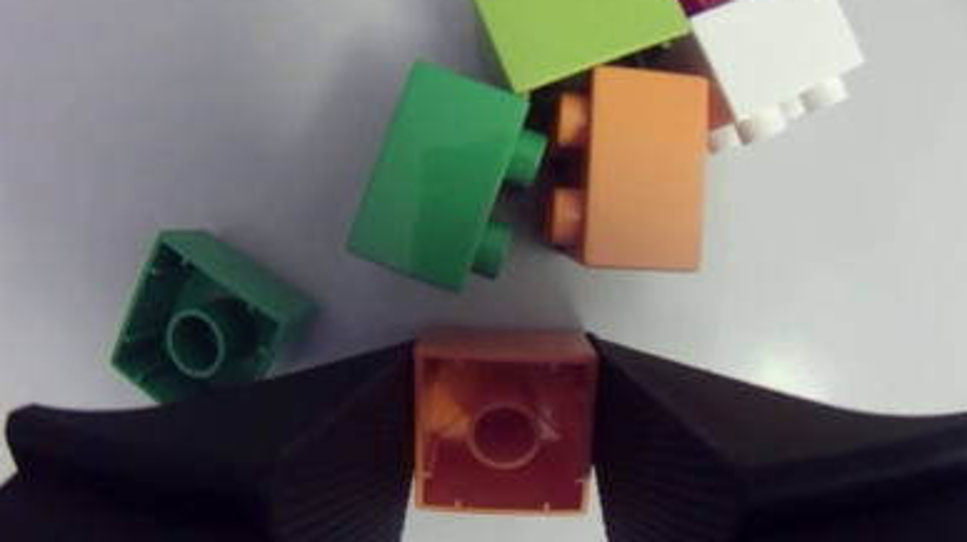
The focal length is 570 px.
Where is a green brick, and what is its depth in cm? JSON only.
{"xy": [443, 173], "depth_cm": 8.5}
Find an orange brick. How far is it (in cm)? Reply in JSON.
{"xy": [503, 425], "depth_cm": 9.0}
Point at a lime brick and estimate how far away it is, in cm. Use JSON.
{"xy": [580, 8], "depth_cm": 8.6}
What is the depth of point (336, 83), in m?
0.116
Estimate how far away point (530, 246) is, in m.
0.117
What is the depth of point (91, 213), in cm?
11.3
